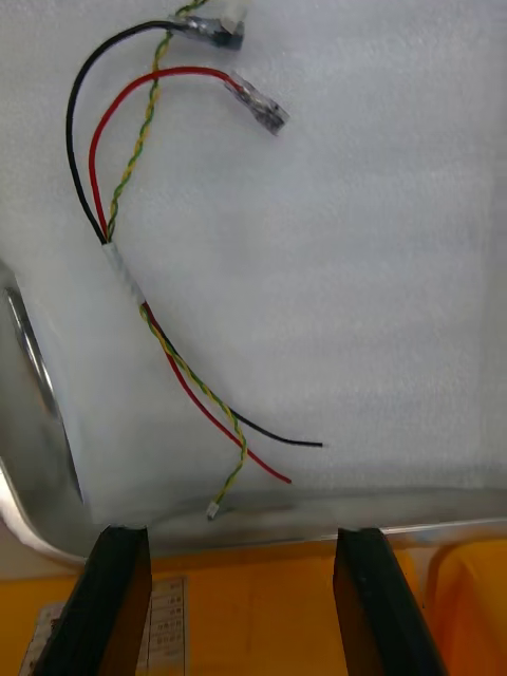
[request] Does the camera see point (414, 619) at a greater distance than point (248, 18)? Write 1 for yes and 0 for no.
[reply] 0
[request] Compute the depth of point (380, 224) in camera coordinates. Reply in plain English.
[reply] In this image, the depth of point (380, 224) is roughly 14.7 centimeters.
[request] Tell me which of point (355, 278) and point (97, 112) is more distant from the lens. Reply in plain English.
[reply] In this photo, of point (355, 278) and point (97, 112), the more distant one is point (355, 278).
